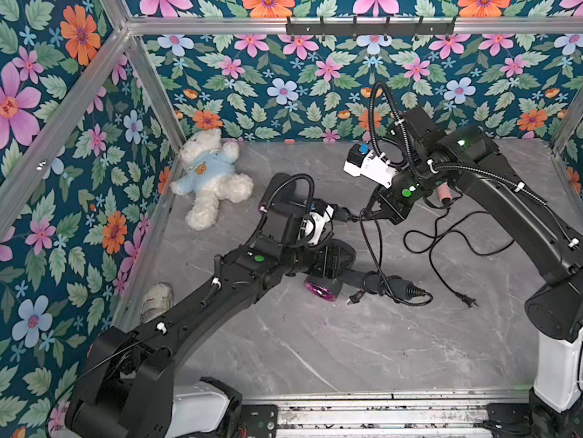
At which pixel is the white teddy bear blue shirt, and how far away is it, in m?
(211, 174), 1.052 m
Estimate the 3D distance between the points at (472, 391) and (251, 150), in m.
0.861
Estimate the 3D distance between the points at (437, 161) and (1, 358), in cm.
76.5
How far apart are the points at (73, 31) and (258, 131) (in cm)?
53.1
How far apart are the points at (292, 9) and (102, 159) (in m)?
0.560
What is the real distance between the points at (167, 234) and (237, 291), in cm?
57.5
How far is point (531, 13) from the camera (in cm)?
94.5
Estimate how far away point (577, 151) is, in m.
1.176
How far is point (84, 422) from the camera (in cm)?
42.3
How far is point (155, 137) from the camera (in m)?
1.147
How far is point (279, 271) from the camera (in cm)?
63.9
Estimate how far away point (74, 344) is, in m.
0.814
